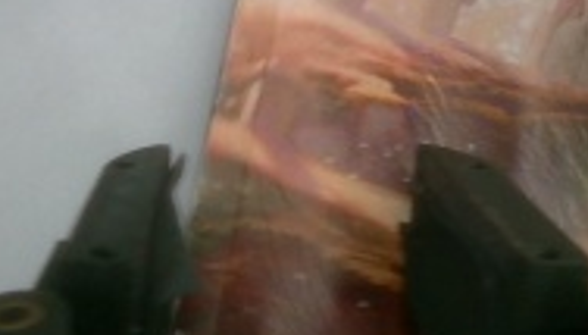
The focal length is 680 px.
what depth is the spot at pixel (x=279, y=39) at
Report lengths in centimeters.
12.2cm.

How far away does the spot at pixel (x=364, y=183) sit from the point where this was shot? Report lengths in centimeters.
Depth: 11.7cm.

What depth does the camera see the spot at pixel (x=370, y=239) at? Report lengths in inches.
About 4.5in from the camera.

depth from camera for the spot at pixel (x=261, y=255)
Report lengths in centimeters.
It's about 11.4cm away.

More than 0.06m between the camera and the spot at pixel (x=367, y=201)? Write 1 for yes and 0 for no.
1

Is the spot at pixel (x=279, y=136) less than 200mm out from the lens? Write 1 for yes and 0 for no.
1

